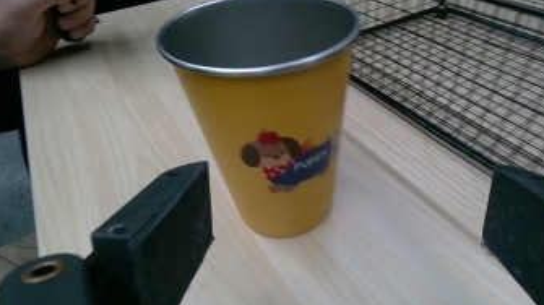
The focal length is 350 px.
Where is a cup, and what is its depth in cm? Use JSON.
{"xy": [265, 114], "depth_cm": 13.7}
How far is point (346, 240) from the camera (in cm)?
20.1
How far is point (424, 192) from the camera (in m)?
0.225
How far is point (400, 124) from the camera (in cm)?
28.1
